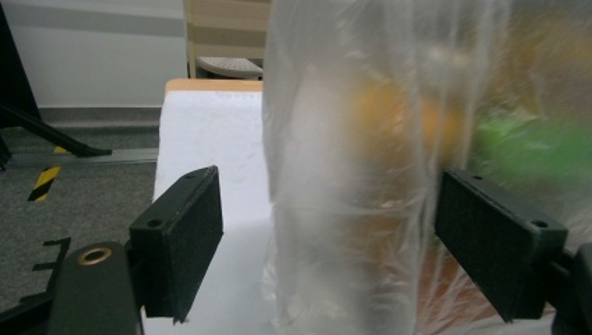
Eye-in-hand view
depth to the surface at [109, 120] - 54.8 in
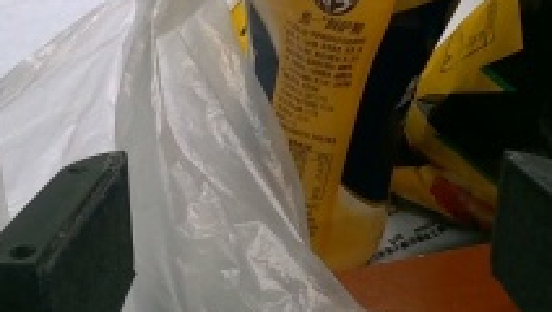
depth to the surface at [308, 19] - 5.3 in
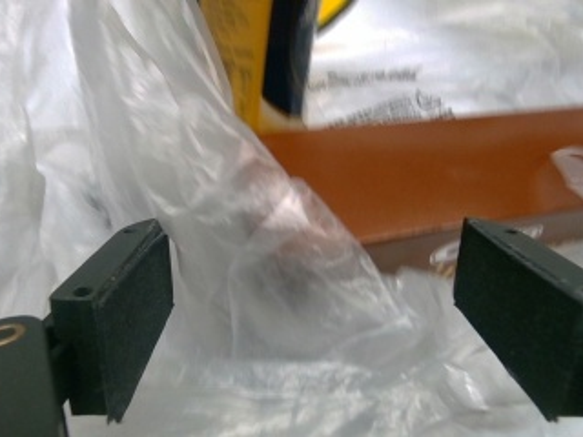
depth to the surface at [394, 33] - 11.0 in
